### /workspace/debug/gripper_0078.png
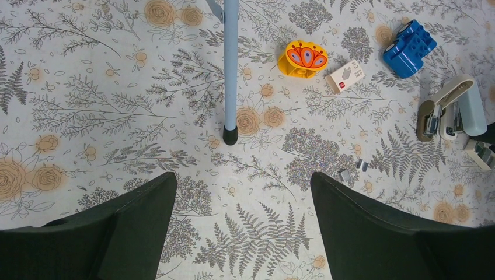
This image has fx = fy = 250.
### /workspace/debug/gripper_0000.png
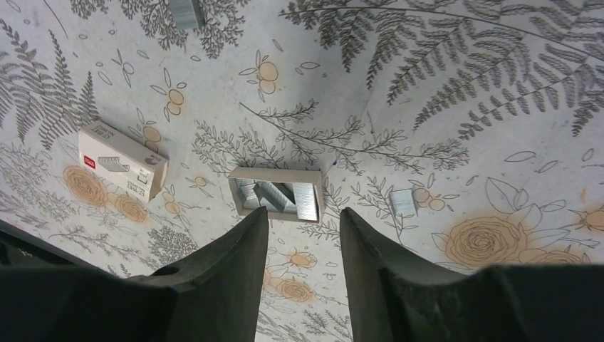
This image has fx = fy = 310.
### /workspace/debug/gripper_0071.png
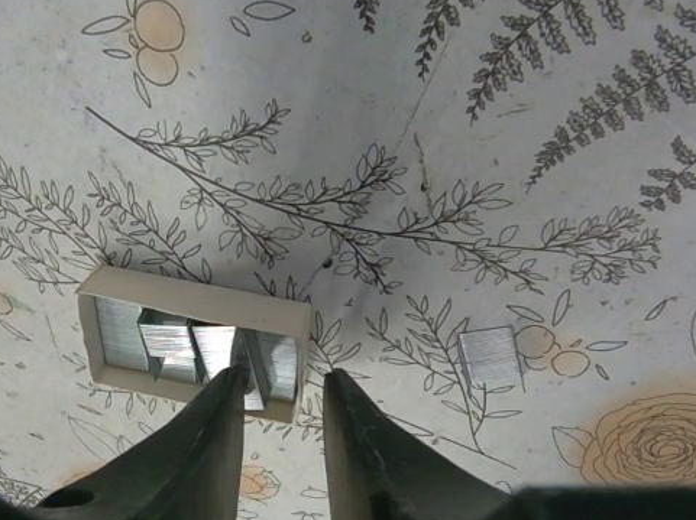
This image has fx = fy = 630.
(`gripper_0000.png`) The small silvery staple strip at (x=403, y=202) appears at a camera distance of 6.9 inches.
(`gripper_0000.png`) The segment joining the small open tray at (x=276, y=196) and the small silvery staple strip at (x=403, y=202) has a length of 2.9 inches.
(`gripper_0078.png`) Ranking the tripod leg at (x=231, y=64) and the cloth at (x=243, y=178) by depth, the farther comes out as the cloth.
